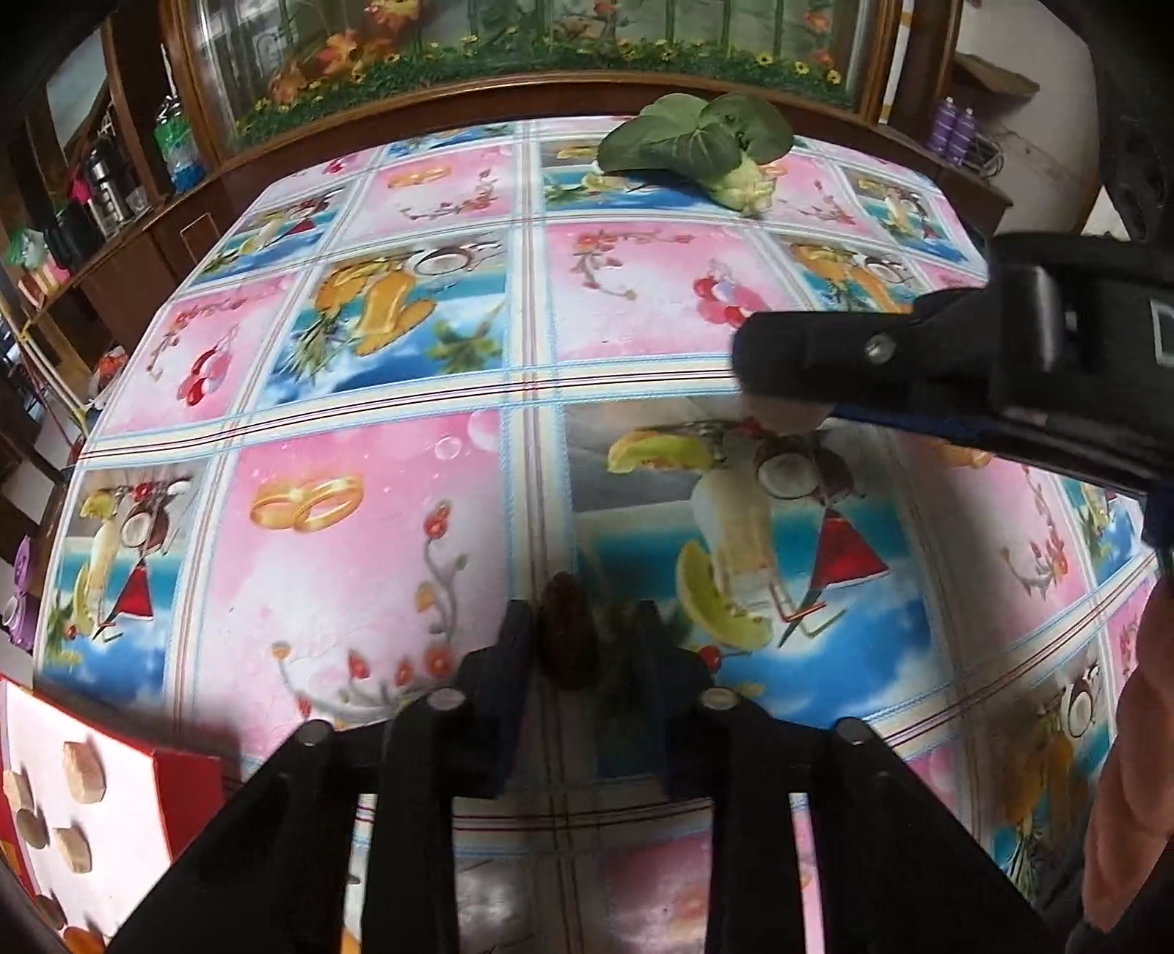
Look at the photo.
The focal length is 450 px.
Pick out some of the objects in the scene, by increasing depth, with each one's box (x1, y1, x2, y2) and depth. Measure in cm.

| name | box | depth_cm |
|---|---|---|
| brown nut piece | [742, 394, 834, 436] | 10.1 |
| brown nut piece | [536, 572, 599, 691] | 12.0 |
| green leafy vegetable | [597, 93, 794, 216] | 22.3 |

